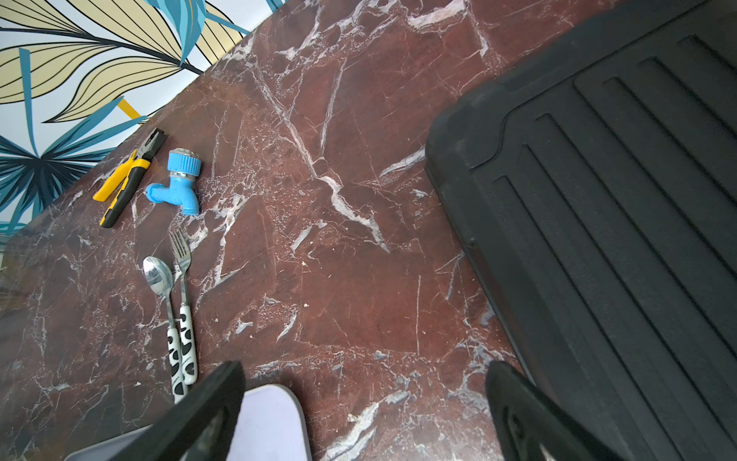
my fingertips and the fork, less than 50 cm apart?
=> yes
